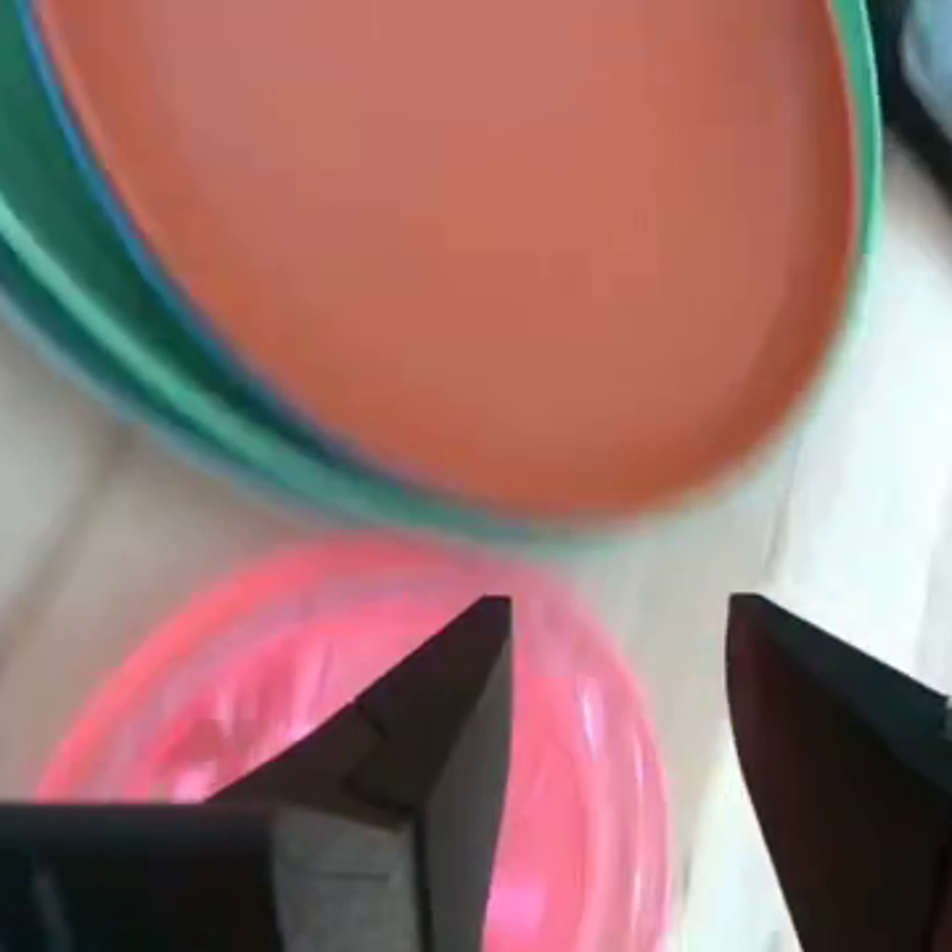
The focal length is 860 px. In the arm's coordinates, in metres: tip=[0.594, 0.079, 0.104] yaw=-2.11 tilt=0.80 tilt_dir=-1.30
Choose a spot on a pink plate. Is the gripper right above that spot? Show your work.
Pink plate: at (271, 694)
Spot straight below the gripper: (336, 633)
Gap right in the picture ~ -0.013 m
Gap up in the picture ~ -0.012 m
Picture right, in the arm's axes = (cos(yaw), sin(yaw)) = (cos(-2.11), sin(-2.11)) = (-0.513, -0.858)
Picture up, in the arm's axes = (-sin(yaw), cos(yaw)) = (0.858, -0.513)
Move = gap right * picture right + gap up * picture up = -0.013 * (-0.513, -0.858) + (-0.012) * (0.858, -0.513) = (-0.004, 0.017) m
New position = tip + move = (0.594, 0.079) + (-0.004, 0.017) = (0.590, 0.096) m
Distance to move = sqrt((-0.004)**2 + 0.017**2) = 0.017 m
Lined up (within 0.02 m)? 0.017 < 0.02, so yes
